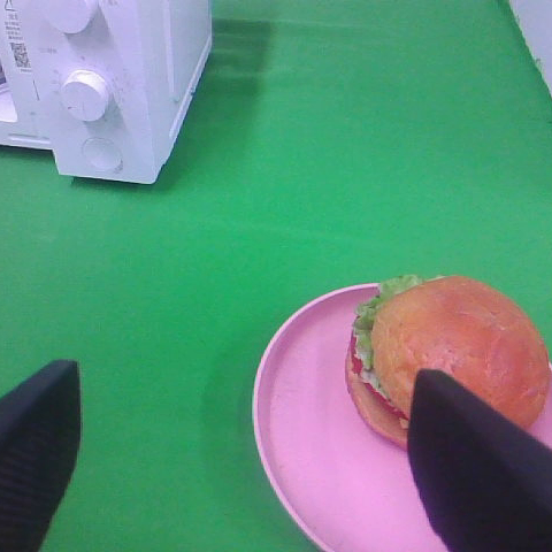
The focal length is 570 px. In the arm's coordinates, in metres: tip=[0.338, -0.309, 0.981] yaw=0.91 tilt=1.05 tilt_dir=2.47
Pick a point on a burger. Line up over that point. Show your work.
Burger: pixel (453, 346)
Where the gripper would land: below the image
Error right in the image ≈ 0.116 m
Error up in the image ≈ 0.104 m
Image right, in the arm's axes = (cos(yaw), sin(yaw)) = (cos(0.91), sin(0.91)) = (0.614, 0.790)
Image up, in the arm's axes = (-sin(yaw), cos(yaw)) = (-0.790, 0.614)
Move = error right · image right + error up · image up = 0.116 · (0.614, 0.790) + 0.104 · (-0.790, 0.614) = (-0.011, 0.155) m
Target = tip + move = (0.338, -0.309) + (-0.011, 0.155) = (0.327, -0.154) m
Length of the move = √((-0.011)² + 0.155²) = 0.155 m
Already lined up (within 0.02 m)? 0.155 ≥ 0.02, so no
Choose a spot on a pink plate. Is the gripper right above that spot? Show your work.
Pink plate: pixel (309, 450)
Where the gripper would land: below the image
Error right in the image ≈ 0.049 m
Error up in the image ≈ 0.080 m
Image right, in the arm's axes = (cos(yaw), sin(yaw)) = (cos(0.91), sin(0.91)) = (0.614, 0.790)
Image up, in the arm's axes = (-sin(yaw), cos(yaw)) = (-0.790, 0.614)
Move = error right · image right + error up · image up = 0.049 · (0.614, 0.790) + 0.080 · (-0.790, 0.614) = (-0.033, 0.088) m
Target = tip + move = (0.338, -0.309) + (-0.033, 0.088) = (0.305, -0.221) m
Length of the move = √((-0.033)² + 0.088²) = 0.094 m
Lined up (within 0.02 m)? 0.094 ≥ 0.02, so no
